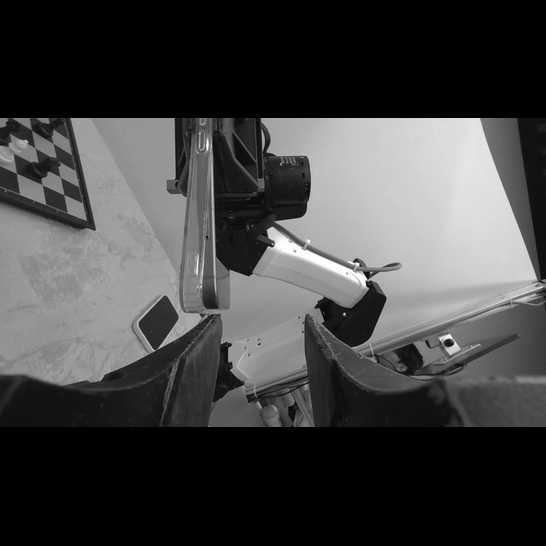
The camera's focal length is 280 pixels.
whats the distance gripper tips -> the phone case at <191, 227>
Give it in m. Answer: 0.060 metres.
